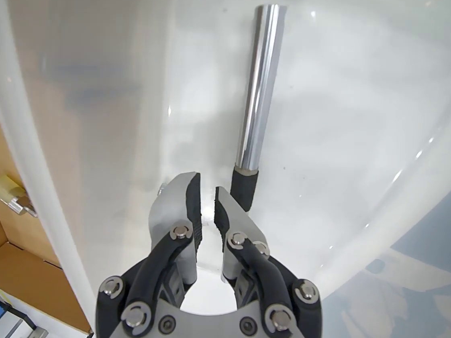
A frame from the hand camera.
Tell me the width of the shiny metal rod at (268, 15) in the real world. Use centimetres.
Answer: Roughly 1.4 centimetres.
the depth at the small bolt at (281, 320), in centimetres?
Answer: Estimated at 5.8 centimetres.
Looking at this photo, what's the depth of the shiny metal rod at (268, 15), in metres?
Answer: Its depth is about 0.092 metres.
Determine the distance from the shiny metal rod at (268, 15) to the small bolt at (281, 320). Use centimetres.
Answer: About 13.4 centimetres apart.
